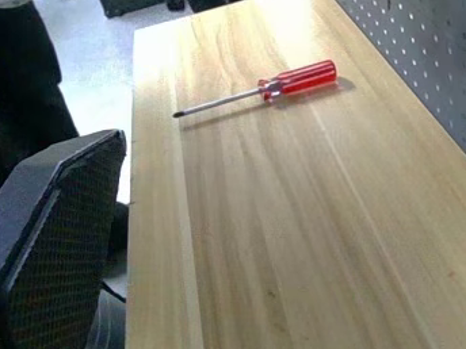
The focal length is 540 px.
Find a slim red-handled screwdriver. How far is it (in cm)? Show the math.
Position in the image: (300, 80)
Edge pixels: (173, 114), (335, 70)
Span in the image = √((335 − 173)² + (114 − 70)²) = 168 px
Physical span ≈ 18.1 cm
Depth = focal length × physical span / span in the image = 540 × 18.1 / 168 = 58.2 cm
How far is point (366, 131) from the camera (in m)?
0.488
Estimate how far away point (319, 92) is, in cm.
55.8
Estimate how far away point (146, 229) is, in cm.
46.0
